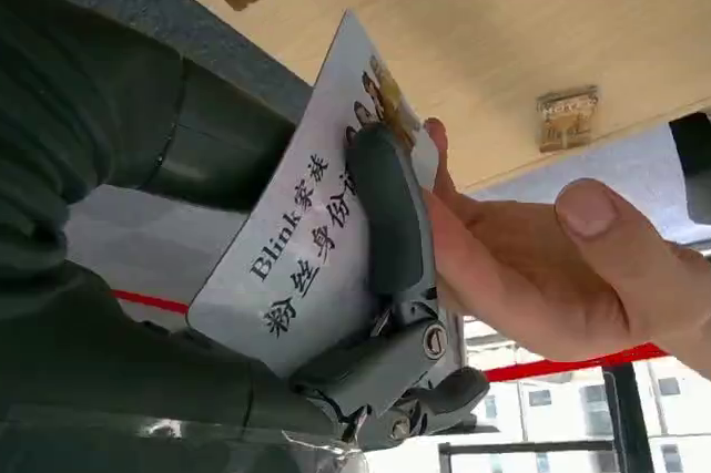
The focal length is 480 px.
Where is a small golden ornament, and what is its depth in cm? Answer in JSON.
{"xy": [566, 116], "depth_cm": 46.7}
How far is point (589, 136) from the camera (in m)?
0.503
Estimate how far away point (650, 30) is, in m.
0.377
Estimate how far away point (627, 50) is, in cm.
39.6
